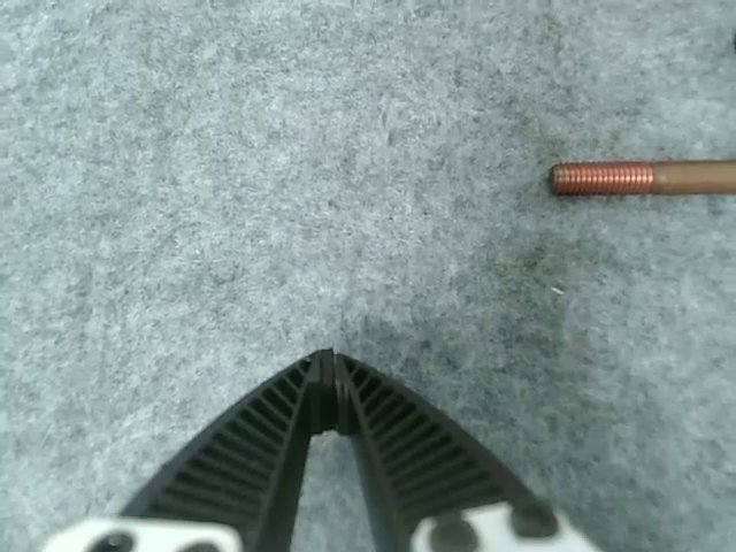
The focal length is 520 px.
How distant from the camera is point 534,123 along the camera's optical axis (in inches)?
7.00

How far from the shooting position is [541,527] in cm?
7.4

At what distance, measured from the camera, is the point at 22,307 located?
0.179 m

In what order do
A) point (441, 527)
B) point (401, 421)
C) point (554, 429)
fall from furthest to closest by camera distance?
point (554, 429) > point (401, 421) > point (441, 527)

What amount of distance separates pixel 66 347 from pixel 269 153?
95 mm

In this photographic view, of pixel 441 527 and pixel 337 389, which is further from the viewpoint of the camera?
pixel 337 389

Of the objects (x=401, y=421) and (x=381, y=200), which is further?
(x=381, y=200)

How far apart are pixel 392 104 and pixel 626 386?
12.0cm

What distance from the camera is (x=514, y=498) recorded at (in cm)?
8.2

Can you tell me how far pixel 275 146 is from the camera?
182mm

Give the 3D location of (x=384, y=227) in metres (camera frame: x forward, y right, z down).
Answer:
(0.176, 0.009, -0.016)

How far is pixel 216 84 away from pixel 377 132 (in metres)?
0.060

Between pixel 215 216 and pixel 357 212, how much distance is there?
0.049m

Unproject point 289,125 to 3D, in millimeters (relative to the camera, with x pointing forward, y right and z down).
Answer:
(183, -24, -52)

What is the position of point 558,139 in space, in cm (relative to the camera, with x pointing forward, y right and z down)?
(17.6, 6.7, -4.5)

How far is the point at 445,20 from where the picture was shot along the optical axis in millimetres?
184

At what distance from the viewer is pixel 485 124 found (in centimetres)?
17.9

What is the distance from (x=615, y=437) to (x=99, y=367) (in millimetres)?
168

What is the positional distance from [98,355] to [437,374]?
0.371 ft

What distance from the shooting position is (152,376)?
17.4 centimetres

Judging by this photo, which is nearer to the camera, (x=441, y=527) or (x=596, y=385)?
(x=441, y=527)

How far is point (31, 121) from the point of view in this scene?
188 millimetres

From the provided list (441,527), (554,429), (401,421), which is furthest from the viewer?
(554,429)
